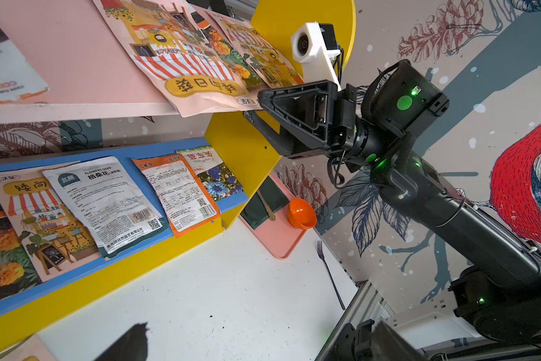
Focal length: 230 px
(1) how long is the white packet at 94,186
Report lengths in centimetres. Number only.
Solution: 16.7
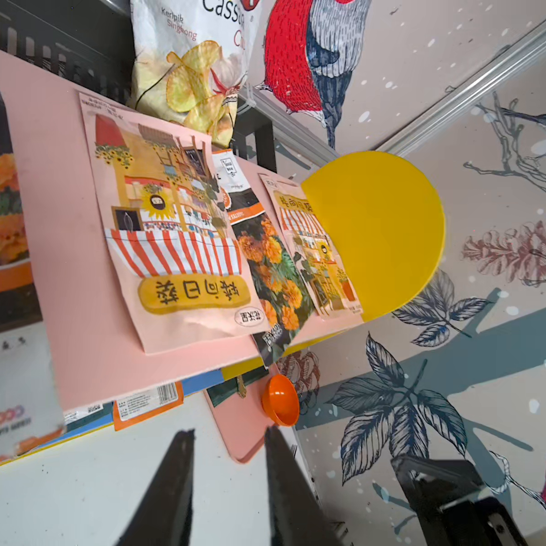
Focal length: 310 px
(2) how long is the bag at 178,258
Report lengths in centimetres. Number only.
Solution: 17.5
